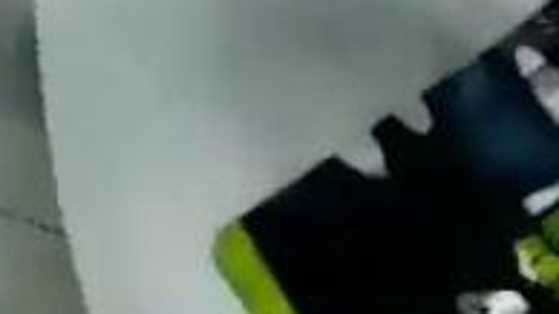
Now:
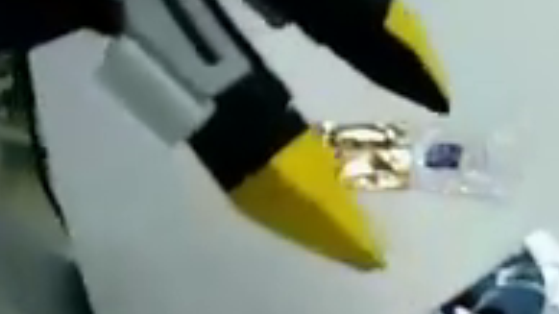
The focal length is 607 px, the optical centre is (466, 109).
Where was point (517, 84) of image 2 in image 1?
out of view
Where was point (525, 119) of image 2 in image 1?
out of view
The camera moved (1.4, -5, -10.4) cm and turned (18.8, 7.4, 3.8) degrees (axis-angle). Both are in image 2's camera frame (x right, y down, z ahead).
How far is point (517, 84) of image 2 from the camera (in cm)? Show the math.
In image 1: out of view, so can't triangulate
Estimated depth ≈ 44.3 cm
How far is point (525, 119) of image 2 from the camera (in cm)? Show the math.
In image 1: out of view, so can't triangulate
Estimated depth ≈ 41.1 cm
